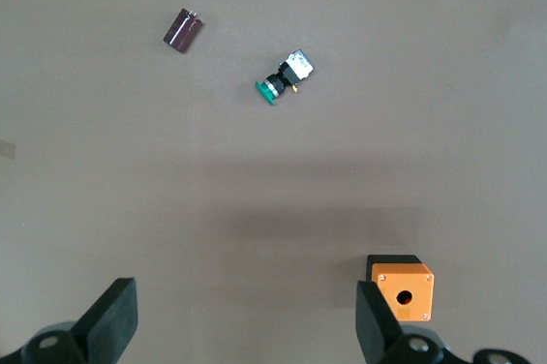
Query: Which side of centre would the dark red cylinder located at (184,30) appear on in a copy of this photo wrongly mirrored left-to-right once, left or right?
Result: Right
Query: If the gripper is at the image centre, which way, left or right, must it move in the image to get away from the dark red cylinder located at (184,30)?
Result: Right
